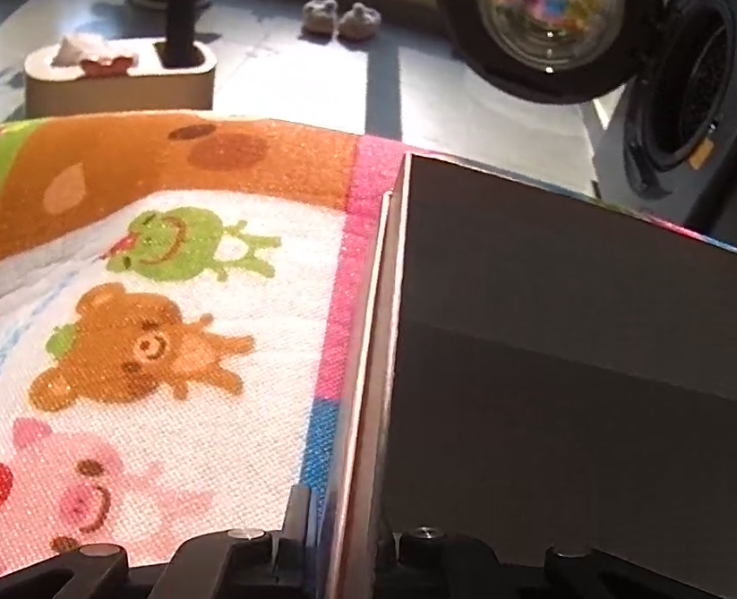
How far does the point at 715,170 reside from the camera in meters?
0.965

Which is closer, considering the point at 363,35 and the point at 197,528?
the point at 197,528

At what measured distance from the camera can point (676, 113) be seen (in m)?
1.238

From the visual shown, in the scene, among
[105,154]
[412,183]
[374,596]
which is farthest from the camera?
[105,154]

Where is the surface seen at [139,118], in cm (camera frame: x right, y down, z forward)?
(-12.7, -10.3, 35.1)

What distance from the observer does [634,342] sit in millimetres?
225

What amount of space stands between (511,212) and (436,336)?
1.97 inches

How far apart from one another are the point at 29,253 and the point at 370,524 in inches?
10.37

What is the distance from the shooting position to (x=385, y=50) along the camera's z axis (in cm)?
189.9

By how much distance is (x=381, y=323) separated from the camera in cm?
13.9

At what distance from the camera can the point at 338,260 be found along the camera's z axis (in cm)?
25.4

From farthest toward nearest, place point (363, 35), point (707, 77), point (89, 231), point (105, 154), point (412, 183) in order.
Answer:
1. point (363, 35)
2. point (707, 77)
3. point (105, 154)
4. point (89, 231)
5. point (412, 183)

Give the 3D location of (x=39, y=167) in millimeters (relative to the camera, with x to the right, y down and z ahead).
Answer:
(-181, -75, 335)

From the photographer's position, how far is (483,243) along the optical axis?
204 millimetres

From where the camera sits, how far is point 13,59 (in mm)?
1465

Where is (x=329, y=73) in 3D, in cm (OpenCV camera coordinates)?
(-9.8, -59.6, 169.9)

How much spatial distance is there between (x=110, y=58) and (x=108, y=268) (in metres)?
0.613

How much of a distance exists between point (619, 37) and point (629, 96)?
0.146 metres

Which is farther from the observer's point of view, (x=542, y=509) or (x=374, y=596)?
(x=542, y=509)

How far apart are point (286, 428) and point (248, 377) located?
0.022 m

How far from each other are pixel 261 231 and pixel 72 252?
0.095 m

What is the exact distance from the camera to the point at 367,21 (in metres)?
1.891
